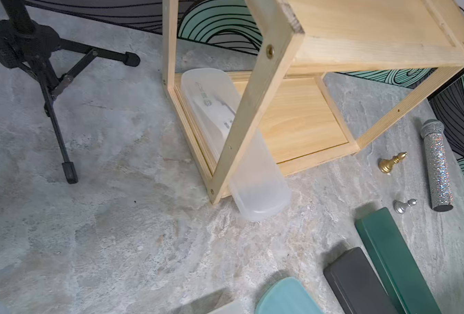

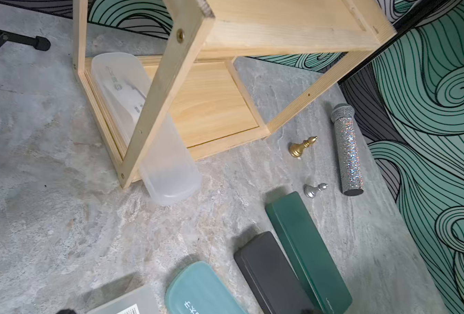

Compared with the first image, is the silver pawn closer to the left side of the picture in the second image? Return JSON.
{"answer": "yes"}

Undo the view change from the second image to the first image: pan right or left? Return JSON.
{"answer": "right"}

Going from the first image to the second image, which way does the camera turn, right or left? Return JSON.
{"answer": "right"}

